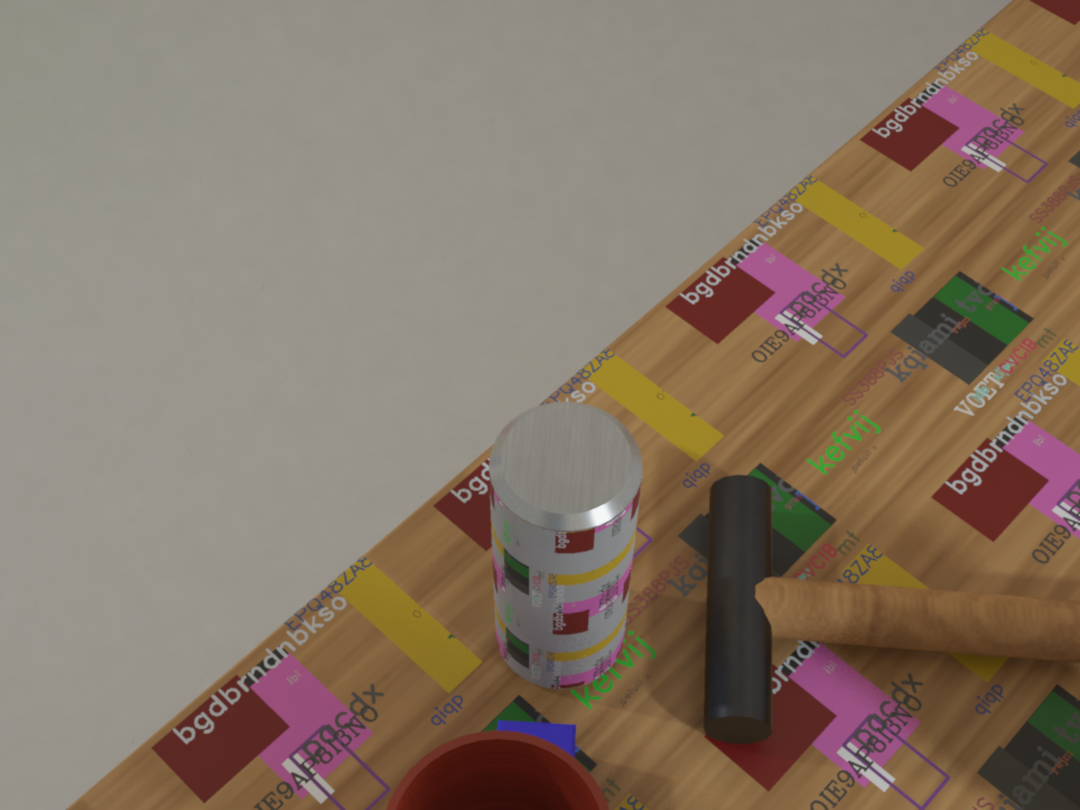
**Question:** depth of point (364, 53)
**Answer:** about 2089 mm

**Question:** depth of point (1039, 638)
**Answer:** about 613 mm

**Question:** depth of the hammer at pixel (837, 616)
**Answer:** about 616 mm

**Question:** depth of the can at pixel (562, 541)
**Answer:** about 520 mm

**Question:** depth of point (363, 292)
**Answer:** about 1849 mm

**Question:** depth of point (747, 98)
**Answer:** about 2043 mm

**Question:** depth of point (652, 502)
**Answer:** about 673 mm

